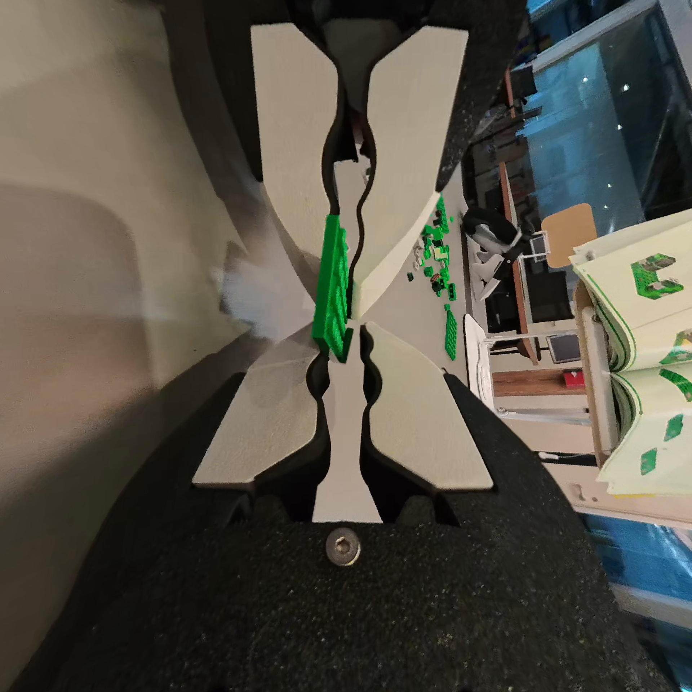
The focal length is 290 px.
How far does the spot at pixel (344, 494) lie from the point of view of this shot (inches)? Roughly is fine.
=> 7in
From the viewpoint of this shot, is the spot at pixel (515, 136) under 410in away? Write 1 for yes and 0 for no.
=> 1
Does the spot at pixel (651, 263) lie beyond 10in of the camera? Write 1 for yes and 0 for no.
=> 1
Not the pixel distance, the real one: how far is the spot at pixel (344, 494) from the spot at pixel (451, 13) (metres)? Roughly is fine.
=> 0.21m
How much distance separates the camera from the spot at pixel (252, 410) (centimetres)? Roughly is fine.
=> 8cm
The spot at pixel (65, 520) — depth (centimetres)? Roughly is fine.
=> 8cm
